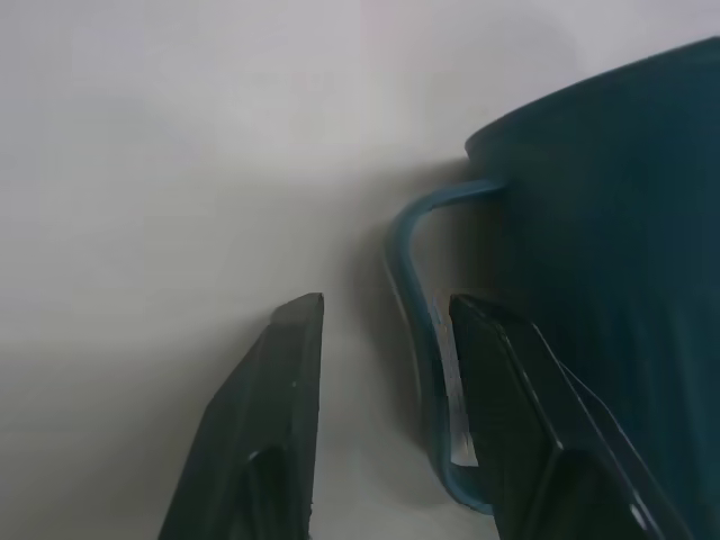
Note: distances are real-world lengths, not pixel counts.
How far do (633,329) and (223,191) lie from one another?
87 millimetres

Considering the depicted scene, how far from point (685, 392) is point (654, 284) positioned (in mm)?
19

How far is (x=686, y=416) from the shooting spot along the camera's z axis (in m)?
0.07

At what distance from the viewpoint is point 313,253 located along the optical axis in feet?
0.36

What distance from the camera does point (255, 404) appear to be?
0.06 metres

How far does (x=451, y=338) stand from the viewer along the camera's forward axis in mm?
101

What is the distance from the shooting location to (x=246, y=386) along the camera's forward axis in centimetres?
6.5

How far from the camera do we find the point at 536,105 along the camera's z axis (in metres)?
0.09

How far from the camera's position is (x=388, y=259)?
9.6 cm

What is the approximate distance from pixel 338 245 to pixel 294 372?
0.166ft

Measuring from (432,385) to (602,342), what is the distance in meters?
0.03

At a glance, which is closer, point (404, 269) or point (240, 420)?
point (240, 420)

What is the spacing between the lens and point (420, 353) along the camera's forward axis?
0.09 meters

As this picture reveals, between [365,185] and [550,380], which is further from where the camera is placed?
[365,185]

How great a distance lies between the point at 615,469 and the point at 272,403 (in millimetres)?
45

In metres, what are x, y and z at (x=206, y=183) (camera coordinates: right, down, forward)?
(-0.035, -0.020, 0.101)

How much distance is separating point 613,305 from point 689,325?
0.01 metres

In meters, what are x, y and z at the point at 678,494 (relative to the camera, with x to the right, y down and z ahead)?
(0.051, 0.036, 0.070)

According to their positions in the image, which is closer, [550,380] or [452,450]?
[550,380]

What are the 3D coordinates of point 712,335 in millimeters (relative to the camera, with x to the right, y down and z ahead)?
(56, 10, 69)

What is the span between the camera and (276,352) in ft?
0.23
